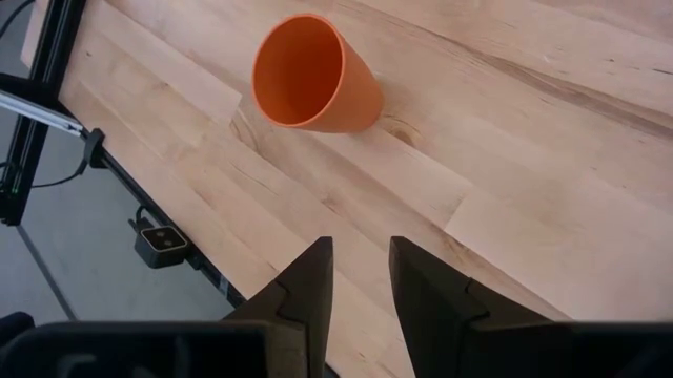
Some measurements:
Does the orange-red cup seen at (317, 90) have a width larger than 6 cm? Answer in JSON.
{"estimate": true}
